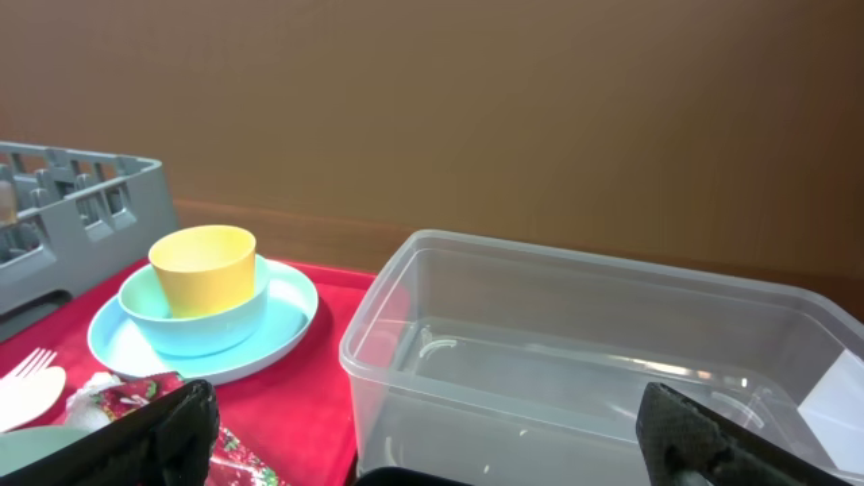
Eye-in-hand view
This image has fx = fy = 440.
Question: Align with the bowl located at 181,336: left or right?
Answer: Confirmed: left.

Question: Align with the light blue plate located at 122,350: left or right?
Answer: Confirmed: left.

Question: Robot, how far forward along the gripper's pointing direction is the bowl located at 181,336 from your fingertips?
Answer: The bowl located at 181,336 is 192 millimetres ahead.

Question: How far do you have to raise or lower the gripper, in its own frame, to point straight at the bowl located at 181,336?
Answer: The up/down offset of the bowl located at 181,336 from the tool axis, in the gripper frame, is 128 millimetres down.

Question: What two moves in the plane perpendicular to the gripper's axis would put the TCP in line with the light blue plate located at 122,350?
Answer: You'd move 249 millimetres to the left and 155 millimetres down.

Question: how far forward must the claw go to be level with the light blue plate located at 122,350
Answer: Close to 209 millimetres.

